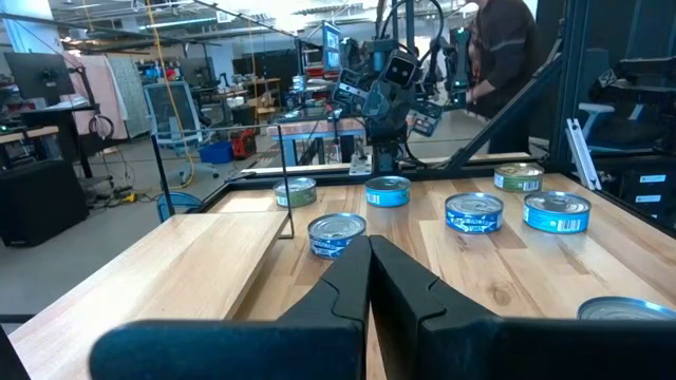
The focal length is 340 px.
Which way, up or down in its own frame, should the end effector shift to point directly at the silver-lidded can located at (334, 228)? Down
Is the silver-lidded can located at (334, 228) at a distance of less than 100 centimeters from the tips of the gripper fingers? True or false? True
